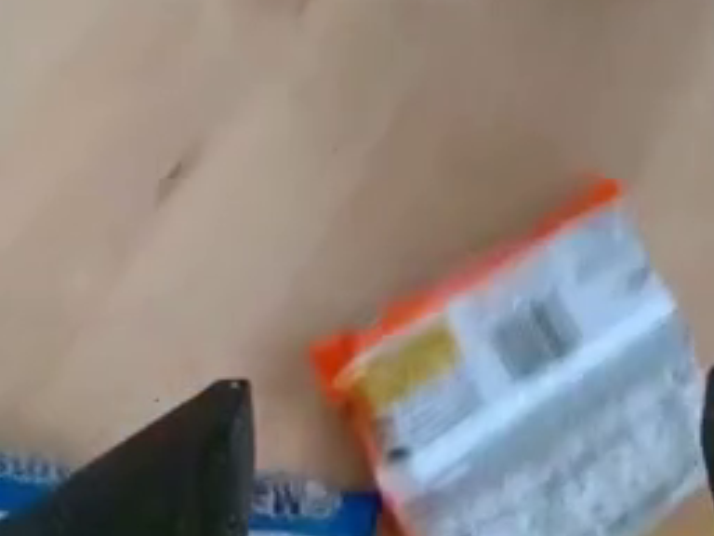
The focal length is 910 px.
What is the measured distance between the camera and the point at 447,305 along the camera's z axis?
27.1 cm

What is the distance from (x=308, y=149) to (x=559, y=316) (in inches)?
3.79

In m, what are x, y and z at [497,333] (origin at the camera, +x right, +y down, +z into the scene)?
(0.043, 0.020, 0.275)

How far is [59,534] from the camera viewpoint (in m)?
0.068

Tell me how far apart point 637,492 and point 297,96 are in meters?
0.166

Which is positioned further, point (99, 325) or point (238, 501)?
point (99, 325)

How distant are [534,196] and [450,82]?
5.1cm

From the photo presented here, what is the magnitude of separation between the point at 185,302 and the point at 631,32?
21.1 centimetres

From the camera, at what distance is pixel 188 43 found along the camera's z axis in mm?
281

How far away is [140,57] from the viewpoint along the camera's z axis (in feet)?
0.899

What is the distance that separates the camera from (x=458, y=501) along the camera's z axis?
0.857 ft

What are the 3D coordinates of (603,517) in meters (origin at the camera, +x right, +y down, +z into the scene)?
(0.076, 0.077, 0.275)

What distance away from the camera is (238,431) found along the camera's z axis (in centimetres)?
9.8

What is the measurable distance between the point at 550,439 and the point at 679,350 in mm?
60

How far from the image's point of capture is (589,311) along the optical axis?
11.38 inches

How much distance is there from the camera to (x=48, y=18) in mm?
264

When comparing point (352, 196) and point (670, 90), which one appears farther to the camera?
point (670, 90)

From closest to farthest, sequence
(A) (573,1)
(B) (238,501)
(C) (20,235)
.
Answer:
(B) (238,501)
(C) (20,235)
(A) (573,1)

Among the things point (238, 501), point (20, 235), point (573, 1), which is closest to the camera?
point (238, 501)

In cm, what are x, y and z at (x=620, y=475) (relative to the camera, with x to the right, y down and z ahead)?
(8.3, 6.5, 28.1)

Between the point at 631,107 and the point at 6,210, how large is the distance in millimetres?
233

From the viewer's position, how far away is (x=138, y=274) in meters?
0.264

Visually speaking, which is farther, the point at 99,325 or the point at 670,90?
the point at 670,90
